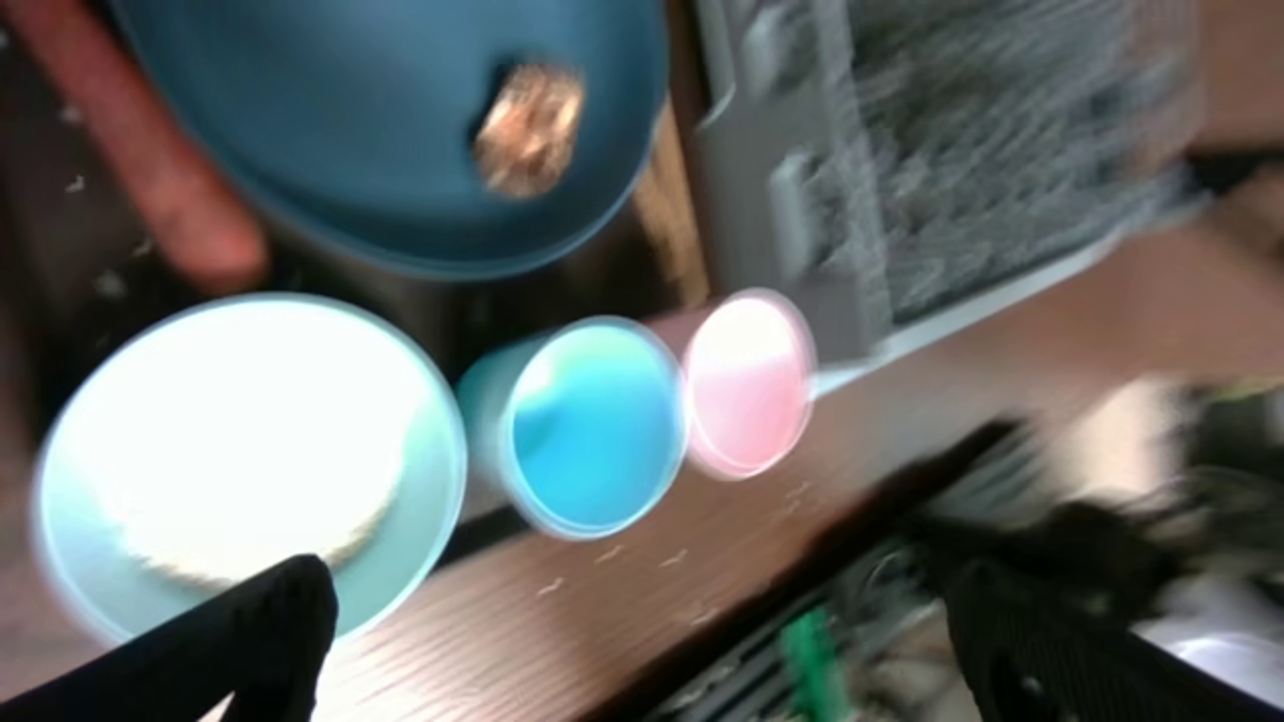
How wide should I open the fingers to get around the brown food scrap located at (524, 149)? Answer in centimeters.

3.8 cm

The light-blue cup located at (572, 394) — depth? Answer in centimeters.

30.1 cm

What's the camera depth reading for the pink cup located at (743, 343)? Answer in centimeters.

27.7 cm

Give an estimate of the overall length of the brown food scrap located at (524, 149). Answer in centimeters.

5.9 cm

